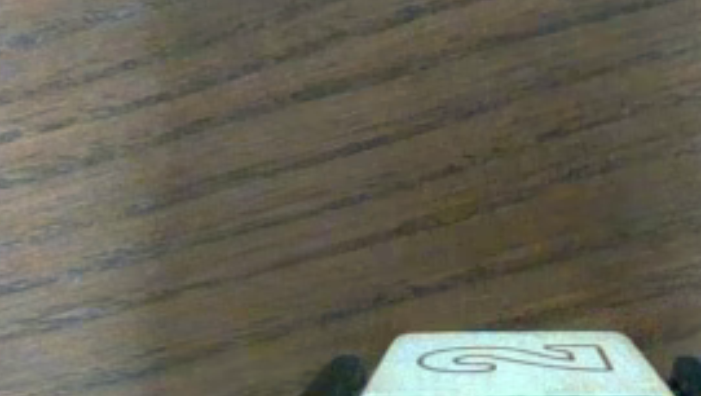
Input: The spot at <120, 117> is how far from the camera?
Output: The spot at <120, 117> sits about 112 mm away.
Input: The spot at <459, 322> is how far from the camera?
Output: The spot at <459, 322> sits about 106 mm away.
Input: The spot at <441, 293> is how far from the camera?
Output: The spot at <441, 293> sits about 106 mm away.
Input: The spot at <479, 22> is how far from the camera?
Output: The spot at <479, 22> sits about 104 mm away.
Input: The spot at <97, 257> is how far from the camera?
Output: The spot at <97, 257> sits about 113 mm away.
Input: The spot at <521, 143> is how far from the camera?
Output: The spot at <521, 143> sits about 103 mm away.
